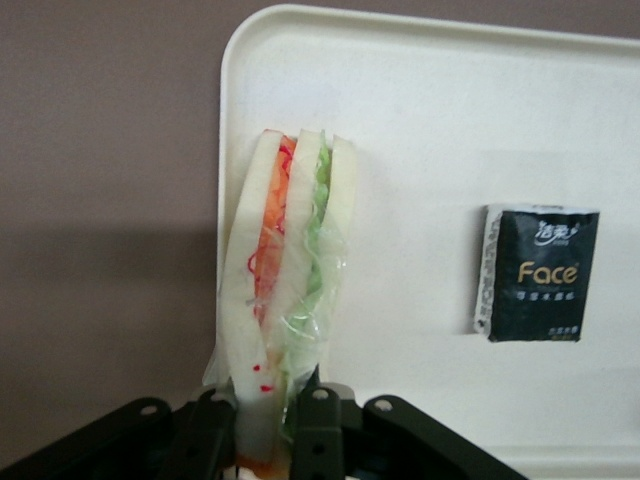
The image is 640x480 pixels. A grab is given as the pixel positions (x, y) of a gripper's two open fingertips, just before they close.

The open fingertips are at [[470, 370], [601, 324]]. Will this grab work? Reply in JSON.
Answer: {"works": false, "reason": "slips"}

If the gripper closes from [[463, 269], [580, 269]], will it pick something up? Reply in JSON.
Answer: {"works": true}

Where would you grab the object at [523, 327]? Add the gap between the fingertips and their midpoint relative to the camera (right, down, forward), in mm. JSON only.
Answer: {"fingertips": [[549, 343], [582, 196]], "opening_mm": 90, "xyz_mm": [144, 16, 229]}

